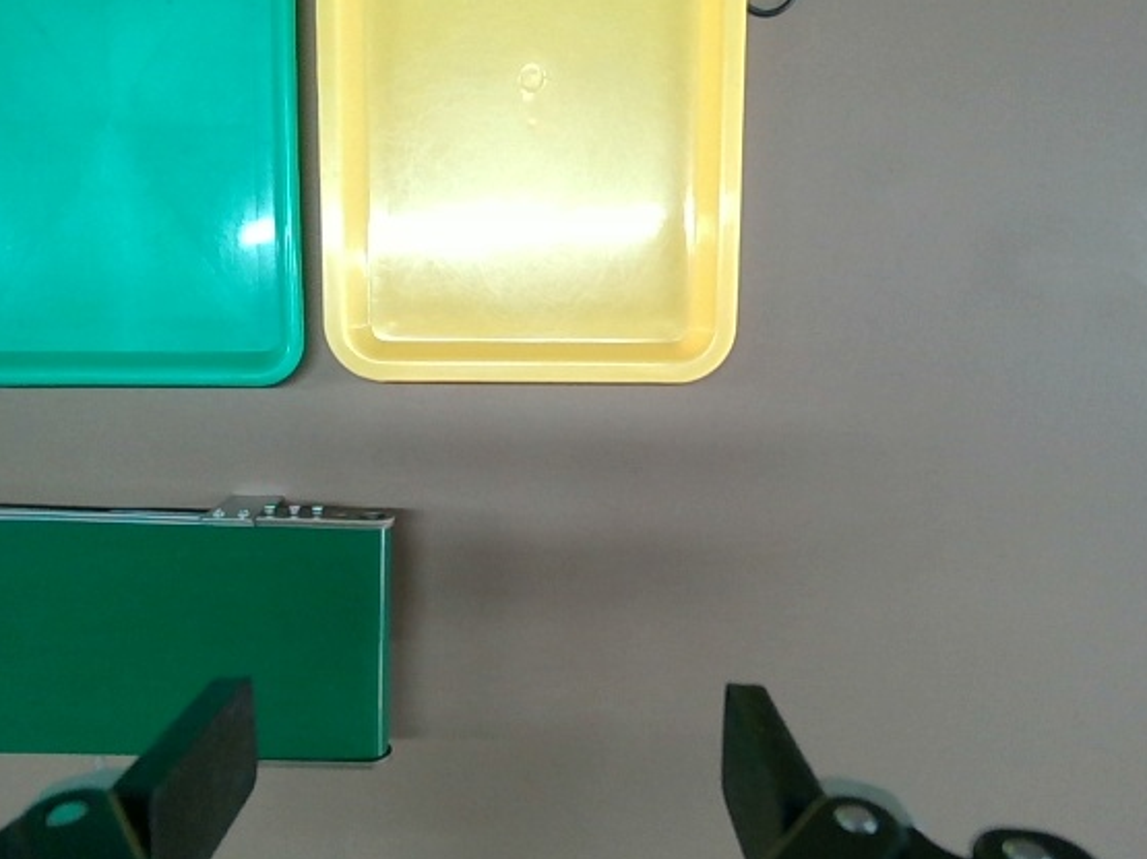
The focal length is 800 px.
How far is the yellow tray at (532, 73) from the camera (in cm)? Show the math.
True size ≈ 26.2 cm
Edge pixels: (321, 147), (738, 147)
Apparent size = 738 − 321 = 417 px
Distance = focal length × true size / apparent size = 800 × 26.2 / 417 = 50.3 cm
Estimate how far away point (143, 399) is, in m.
0.535
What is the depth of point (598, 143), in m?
0.524
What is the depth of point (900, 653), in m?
0.573
